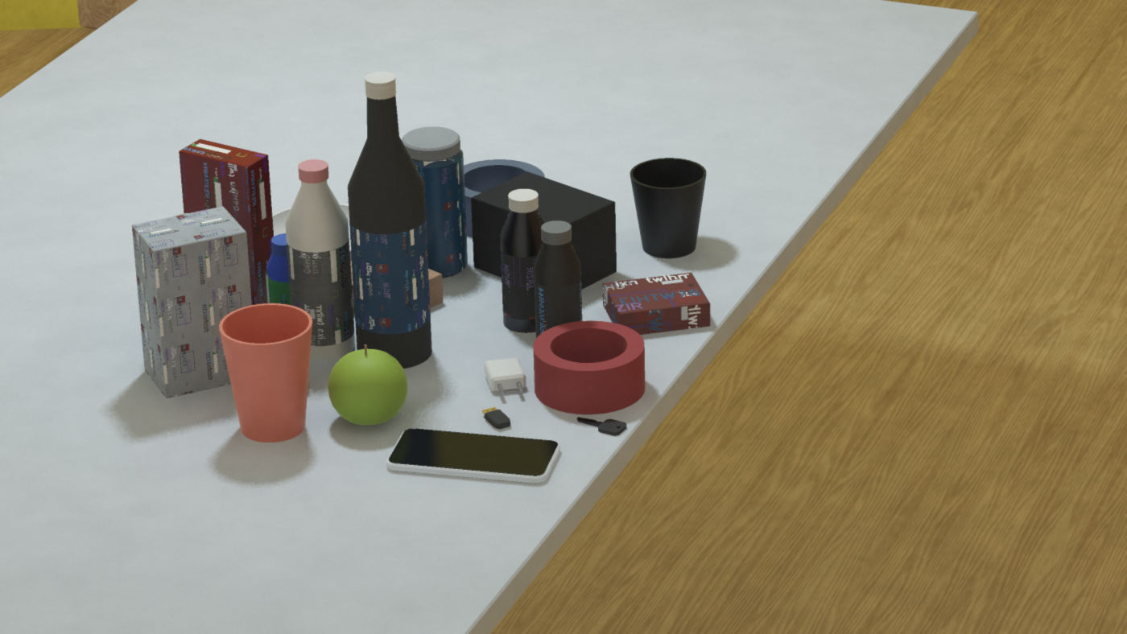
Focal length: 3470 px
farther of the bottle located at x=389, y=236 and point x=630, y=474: Point x=630, y=474
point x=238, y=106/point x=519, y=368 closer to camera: Point x=519, y=368
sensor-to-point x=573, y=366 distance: 3.38 meters
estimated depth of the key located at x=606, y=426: 3.36 meters
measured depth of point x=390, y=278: 3.44 meters
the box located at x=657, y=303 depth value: 3.54 meters
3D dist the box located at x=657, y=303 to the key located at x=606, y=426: 0.23 meters
